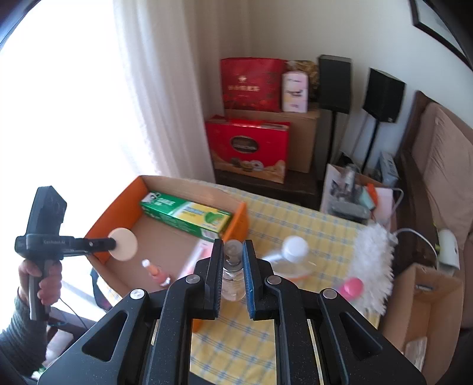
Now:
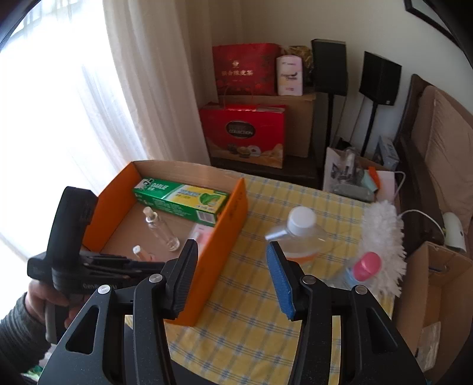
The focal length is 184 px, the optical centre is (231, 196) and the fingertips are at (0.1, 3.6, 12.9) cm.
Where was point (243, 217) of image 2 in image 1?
[244, 237]
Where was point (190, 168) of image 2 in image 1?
[196, 186]
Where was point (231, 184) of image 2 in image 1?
[233, 205]
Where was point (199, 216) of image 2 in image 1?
[203, 233]
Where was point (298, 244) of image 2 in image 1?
[291, 266]
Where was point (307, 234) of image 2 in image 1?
[299, 260]
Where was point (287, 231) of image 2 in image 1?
[282, 257]
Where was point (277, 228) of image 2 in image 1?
[273, 253]
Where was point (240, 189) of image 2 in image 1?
[242, 212]
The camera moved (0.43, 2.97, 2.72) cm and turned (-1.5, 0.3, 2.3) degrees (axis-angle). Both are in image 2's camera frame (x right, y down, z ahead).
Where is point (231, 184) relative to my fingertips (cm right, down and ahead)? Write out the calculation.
Match in image 1: (233, 205)
Lens distortion: small
Without the rotation = (233, 205) rotated by (1.5, -0.3, -2.3) degrees = (232, 200)
Parallax in y = 200 - 184 = 16 px
Pixels from centre = 200 - 196 = 4 px
Depth = (focal length * move down - pixels from centre * move ahead) / parallax = (184 * 2.97 - 4 * 2.72) / 16 = (546.48 - 10.88) / 16 = 535.6 / 16 = 33.5 cm
Right of the camera = (x - centre x) * depth / focal length = (231 - 231) * 33.5 / 184 = 0.0 cm
Down from the camera = (y - centre y) * depth / focal length = (184 - 196) * 33.5 / 184 = -2.2 cm
Offset = (right, down, depth) - fingertips = (0.0, -2.2, 33.5) - (0.1, 3.6, 12.9) = (-0.1, -5.8, 20.6) cm
Between the fingers? no
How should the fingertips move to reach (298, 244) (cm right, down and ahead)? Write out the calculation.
Match in image 1: (291, 266)
Lens distortion: too large to triangulate
Estimated depth ~ 19.1 cm
Right of the camera ~ 7.5 cm
Down from the camera ~ 5.3 cm
Offset = (right, down, depth) - fingertips = (7.5, 5.3, 19.1) - (0.1, 3.6, 12.9) = (7.4, 1.7, 6.2) cm
Between the fingers? no
